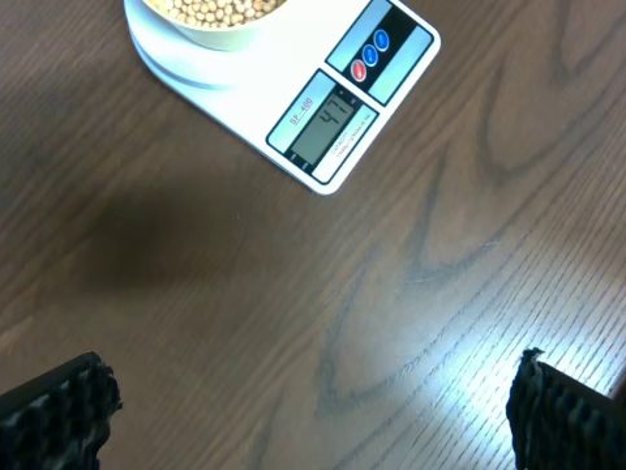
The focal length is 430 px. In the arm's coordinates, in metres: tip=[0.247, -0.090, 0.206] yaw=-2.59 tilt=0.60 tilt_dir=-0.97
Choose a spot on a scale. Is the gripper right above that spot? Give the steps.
Scale: at (304, 93)
Going straight down, the gripper lands at: (323, 323)
Gap right in the picture ≈ -0.014 m
Gap up in the picture ≈ 0.164 m
Picture right, in the arm's axes = (cos(yaw), sin(yaw)) = (cos(-2.59), sin(-2.59)) = (-0.852, -0.524)
Picture up, in the arm's axes = (-sin(yaw), cos(yaw)) = (0.524, -0.852)
Move = gap right × picture right + gap up × picture up = -0.014 × (-0.852, -0.524) + 0.164 × (0.524, -0.852) = (0.098, -0.132) m
Goal = tip + move = (0.247, -0.090) + (0.098, -0.132) = (0.345, -0.222) m
Length of the move = √(0.098² + (-0.132)²) = 0.164 m
Lined up (within 0.02 m)? 0.164 ≥ 0.02, so no
